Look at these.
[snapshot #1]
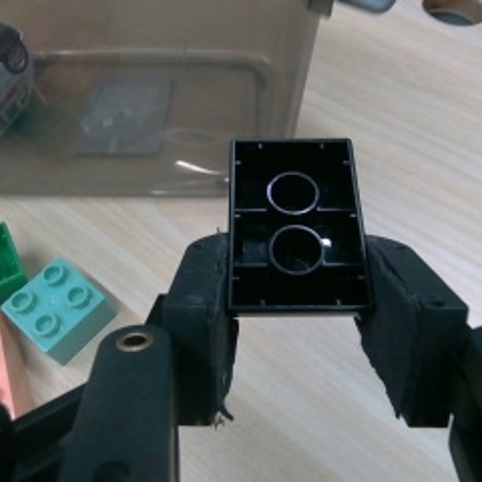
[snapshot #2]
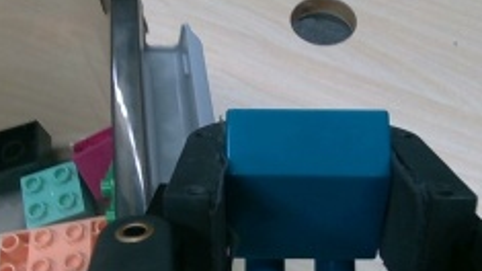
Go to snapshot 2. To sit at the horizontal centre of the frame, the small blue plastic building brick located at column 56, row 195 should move right.
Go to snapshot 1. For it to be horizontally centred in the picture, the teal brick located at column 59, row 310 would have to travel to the right.
